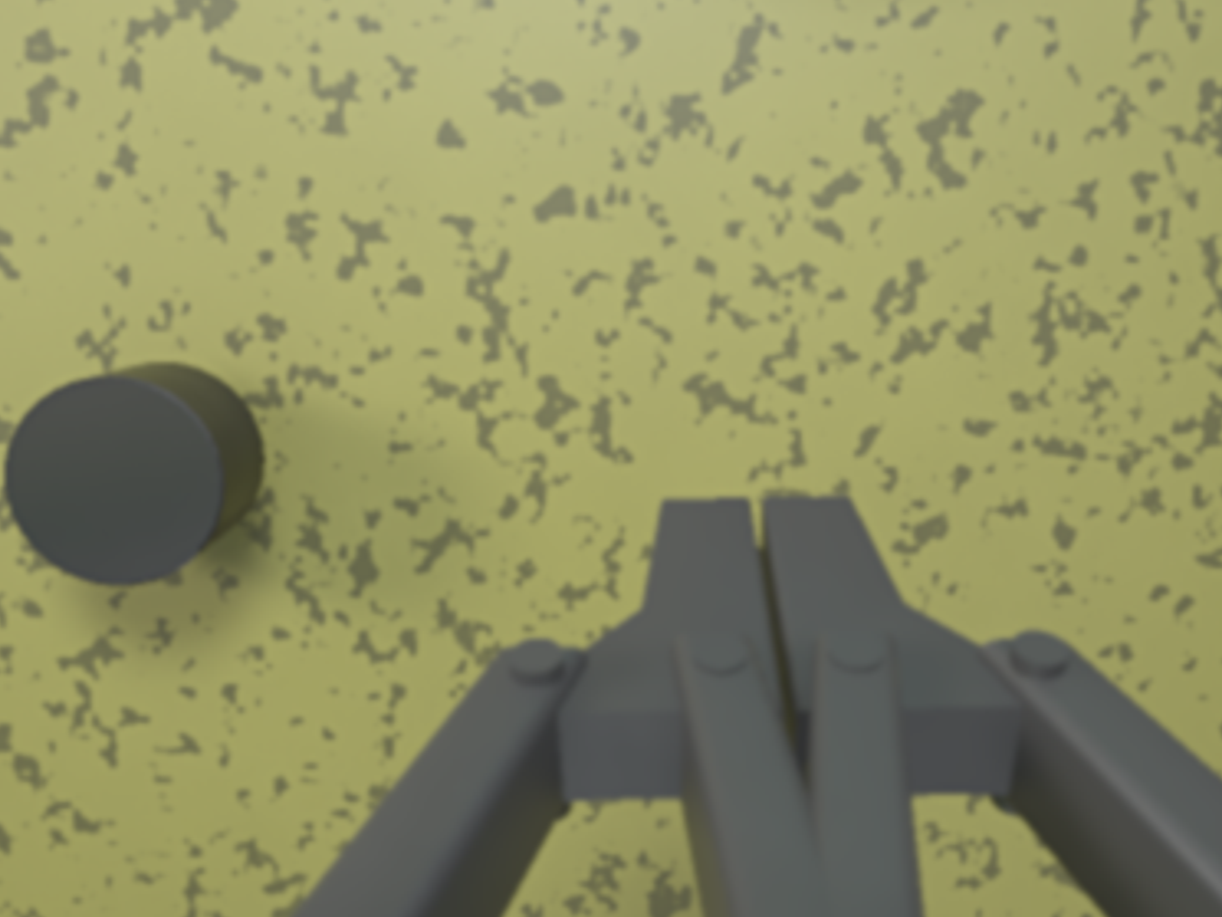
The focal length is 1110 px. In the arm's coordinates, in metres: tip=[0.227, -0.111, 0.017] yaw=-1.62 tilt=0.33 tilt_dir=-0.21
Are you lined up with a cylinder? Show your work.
Cylinder: pixel (133, 471)
Going straight down, the gripper lands at: (693, 422)
Offset right in the picture: about -0.089 m
Offset up in the picture: about -0.002 m
Picture right, in the arm's axes = (cos(yaw), sin(yaw)) = (cos(-1.62), sin(-1.62)) = (-0.049, -0.999)
Picture up, in the arm's axes = (-sin(yaw), cos(yaw)) = (0.999, -0.049)
Move = offset right * picture right + offset up * picture up = -0.089 * (-0.049, -0.999) + (-0.002) * (0.999, -0.049) = (0.002, 0.089) m
Target = tip + move = (0.227, -0.111) + (0.002, 0.089) = (0.229, -0.022) m
Length of the move = sqrt(0.002^2 + 0.089^2) = 0.089 m
Lined up (within 0.02 m)? 0.089 >= 0.02, so no
